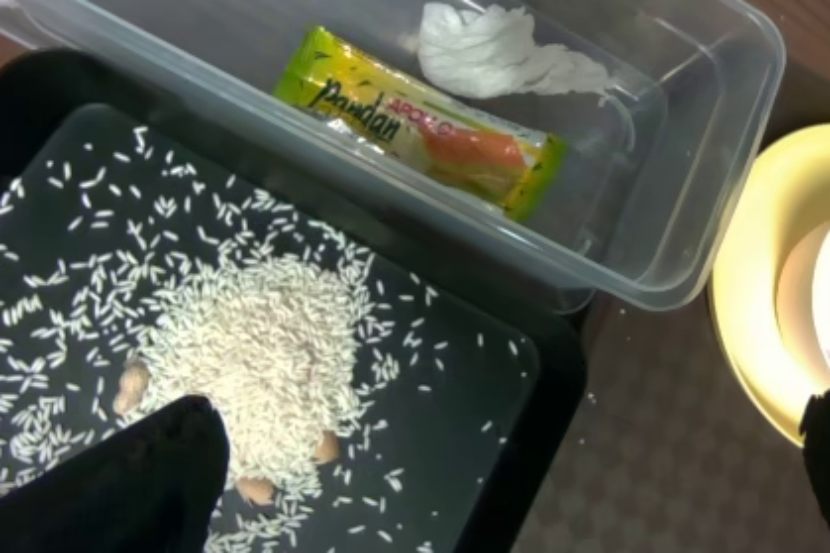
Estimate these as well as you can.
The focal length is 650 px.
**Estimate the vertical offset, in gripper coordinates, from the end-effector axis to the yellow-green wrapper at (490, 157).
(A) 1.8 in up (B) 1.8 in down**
(B)

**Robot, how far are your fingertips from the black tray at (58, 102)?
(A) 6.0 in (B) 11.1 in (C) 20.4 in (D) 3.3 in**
(B)

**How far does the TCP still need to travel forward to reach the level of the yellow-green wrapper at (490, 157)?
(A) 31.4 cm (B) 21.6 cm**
(B)

